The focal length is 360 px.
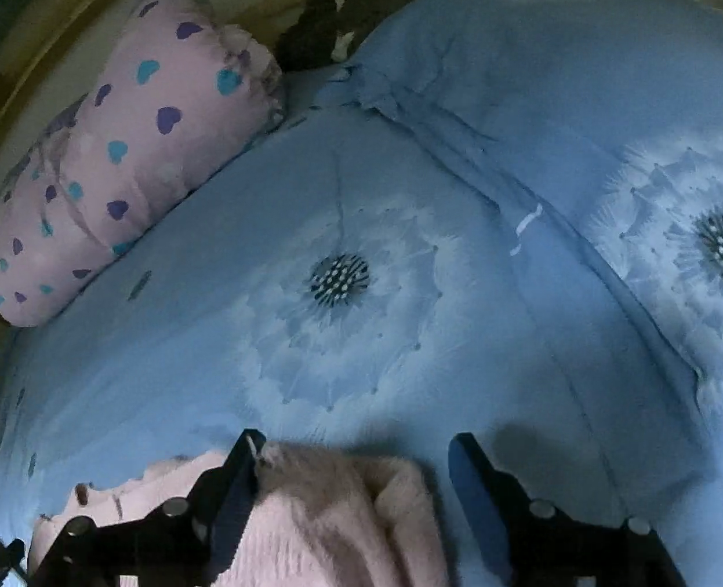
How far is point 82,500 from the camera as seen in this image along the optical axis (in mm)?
212

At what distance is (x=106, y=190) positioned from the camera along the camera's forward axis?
0.472m

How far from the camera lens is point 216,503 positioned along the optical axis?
6.9cm

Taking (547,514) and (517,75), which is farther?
(517,75)

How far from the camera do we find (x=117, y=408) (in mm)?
285

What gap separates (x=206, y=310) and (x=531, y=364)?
0.265m

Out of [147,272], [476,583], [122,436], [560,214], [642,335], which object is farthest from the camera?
[147,272]

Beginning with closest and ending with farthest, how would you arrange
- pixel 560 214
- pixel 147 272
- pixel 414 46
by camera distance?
pixel 560 214, pixel 414 46, pixel 147 272

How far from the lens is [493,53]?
249 mm

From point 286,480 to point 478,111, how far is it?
0.910ft

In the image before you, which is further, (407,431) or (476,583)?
(407,431)

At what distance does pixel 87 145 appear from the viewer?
43.0 cm

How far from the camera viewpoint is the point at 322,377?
201 mm

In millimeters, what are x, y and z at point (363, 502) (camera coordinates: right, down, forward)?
(1, 81, 122)

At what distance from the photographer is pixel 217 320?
0.281 m

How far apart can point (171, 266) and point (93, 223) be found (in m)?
0.264

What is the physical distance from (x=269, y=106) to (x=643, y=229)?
0.551 meters

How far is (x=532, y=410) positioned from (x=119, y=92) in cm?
64.4

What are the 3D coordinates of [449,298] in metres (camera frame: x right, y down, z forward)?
(0.048, 0.002, 0.194)

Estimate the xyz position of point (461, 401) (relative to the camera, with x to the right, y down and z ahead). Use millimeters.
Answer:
(47, 49, 157)

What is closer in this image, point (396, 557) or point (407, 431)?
point (396, 557)

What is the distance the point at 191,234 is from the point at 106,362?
0.204 metres

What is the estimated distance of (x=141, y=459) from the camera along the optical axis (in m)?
0.225
